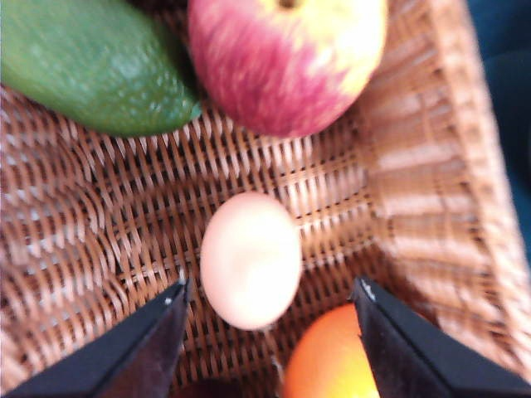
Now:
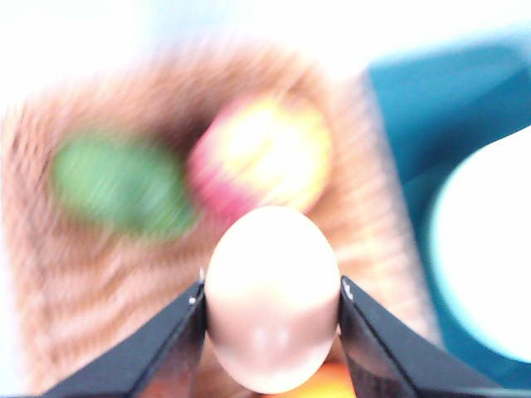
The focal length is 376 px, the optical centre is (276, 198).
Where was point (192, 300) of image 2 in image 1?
on the gripper
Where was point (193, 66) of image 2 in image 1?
out of view
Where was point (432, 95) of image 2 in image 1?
out of view
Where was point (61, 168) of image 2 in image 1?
out of view
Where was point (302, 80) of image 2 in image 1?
out of view
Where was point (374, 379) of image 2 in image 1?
on the gripper
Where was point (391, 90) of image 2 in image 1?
out of view
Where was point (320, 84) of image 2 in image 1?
out of view
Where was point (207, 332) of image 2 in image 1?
on the gripper
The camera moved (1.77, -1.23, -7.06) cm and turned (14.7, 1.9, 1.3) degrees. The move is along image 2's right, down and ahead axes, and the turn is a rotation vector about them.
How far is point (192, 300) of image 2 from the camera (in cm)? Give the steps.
Same point in image 1: it moves with the camera, so can't triangulate
Depth by eye ≈ 10.8 cm
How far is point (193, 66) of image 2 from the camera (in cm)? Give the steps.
Same point in image 1: out of view, so can't triangulate
Depth by eye ≈ 22.0 cm
